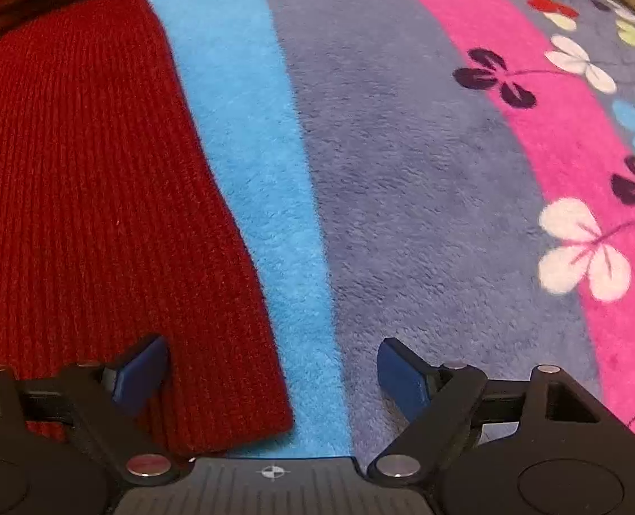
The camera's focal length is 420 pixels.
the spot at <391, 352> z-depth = 123 mm
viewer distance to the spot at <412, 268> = 183 mm
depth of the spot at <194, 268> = 167 mm
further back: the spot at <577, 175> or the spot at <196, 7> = the spot at <196, 7>
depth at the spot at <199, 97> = 228 mm
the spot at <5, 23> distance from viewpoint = 258 mm
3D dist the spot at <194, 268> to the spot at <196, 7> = 236 mm
